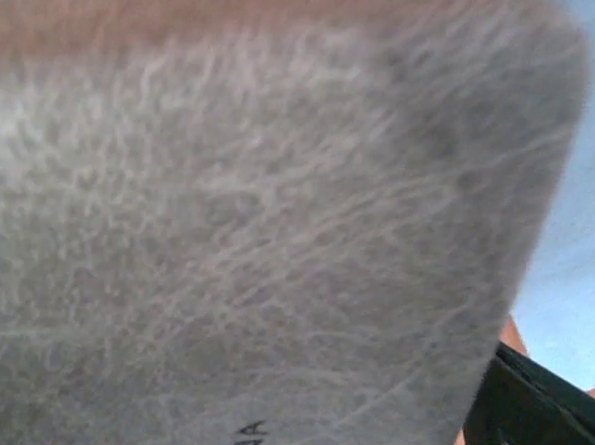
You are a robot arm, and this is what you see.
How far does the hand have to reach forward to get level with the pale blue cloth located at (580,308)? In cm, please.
2.5 cm.

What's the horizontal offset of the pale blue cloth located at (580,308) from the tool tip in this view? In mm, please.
Right: 83 mm.

